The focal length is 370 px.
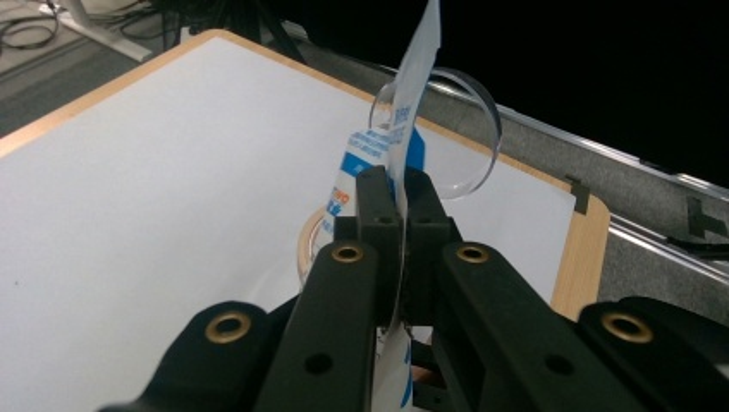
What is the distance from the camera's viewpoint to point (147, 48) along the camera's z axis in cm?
155.3

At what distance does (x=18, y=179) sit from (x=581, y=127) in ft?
4.671

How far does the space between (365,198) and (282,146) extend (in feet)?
1.050

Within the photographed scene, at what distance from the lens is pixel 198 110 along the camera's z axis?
1.383ft

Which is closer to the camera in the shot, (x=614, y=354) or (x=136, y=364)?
(x=614, y=354)

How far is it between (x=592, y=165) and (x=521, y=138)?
26.4cm

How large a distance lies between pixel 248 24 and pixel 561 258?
1496 mm

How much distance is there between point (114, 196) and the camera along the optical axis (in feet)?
1.115

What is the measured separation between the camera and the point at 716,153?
1147 mm

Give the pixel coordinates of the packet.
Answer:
[404, 129]

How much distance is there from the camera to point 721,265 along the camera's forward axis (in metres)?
1.112

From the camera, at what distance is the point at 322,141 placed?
16.24 inches

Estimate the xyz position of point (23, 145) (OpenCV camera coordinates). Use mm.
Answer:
(-338, -61, 367)

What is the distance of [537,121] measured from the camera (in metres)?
1.310

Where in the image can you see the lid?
[463,129]

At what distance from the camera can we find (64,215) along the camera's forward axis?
322 millimetres

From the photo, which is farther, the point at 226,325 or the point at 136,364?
the point at 136,364

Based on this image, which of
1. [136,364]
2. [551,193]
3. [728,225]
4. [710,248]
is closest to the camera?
[136,364]

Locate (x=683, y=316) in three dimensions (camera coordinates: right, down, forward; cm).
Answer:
(31.5, 11.0, 36.6)
